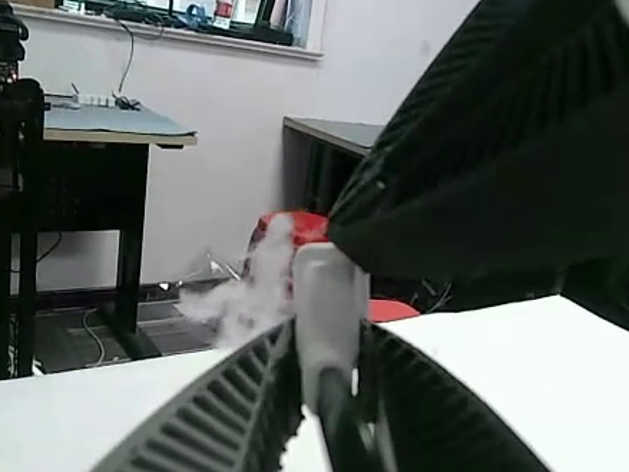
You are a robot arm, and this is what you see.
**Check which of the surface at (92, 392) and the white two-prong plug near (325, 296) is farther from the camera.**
The surface at (92, 392).

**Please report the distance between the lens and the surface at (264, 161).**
About 2.57 m.

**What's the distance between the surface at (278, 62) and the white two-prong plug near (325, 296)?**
About 2.46 m.

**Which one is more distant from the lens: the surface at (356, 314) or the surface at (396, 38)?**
The surface at (396, 38).

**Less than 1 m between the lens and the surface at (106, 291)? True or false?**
False.

